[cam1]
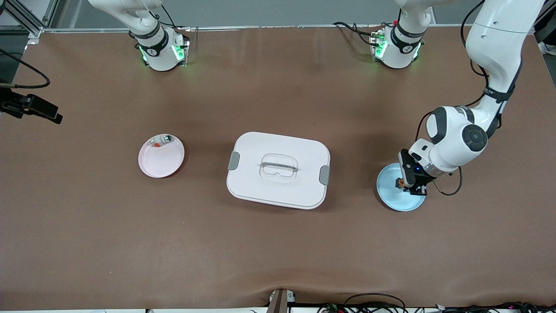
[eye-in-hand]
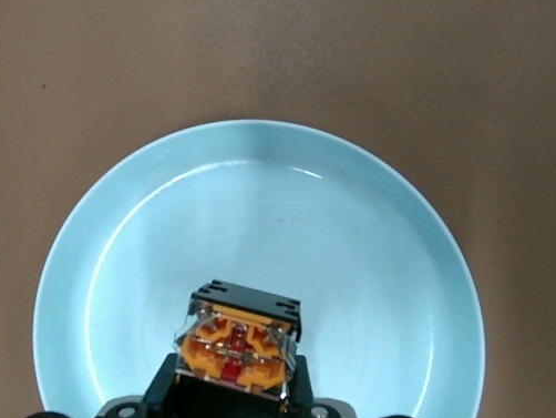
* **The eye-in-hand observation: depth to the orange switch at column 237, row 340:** 13.3 centimetres.
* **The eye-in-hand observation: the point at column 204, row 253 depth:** 18.9 centimetres.
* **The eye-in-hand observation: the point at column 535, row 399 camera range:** 18.3 centimetres.
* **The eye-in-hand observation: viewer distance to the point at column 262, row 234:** 18.8 centimetres.
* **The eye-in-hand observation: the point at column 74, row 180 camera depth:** 20.0 centimetres.
